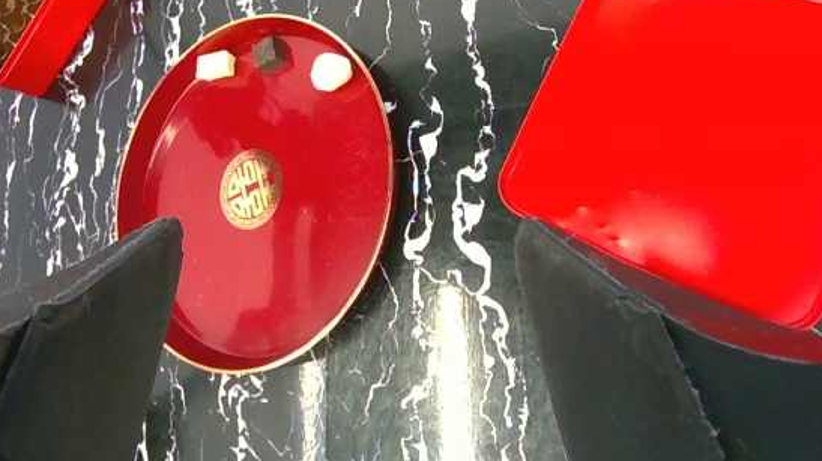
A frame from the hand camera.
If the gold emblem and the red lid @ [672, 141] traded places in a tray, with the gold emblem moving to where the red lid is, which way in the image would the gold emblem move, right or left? Right.
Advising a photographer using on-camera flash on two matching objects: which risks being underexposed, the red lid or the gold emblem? The gold emblem.
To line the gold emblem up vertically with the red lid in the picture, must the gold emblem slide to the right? Yes.
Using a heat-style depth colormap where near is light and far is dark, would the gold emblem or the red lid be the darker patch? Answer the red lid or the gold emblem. The gold emblem.
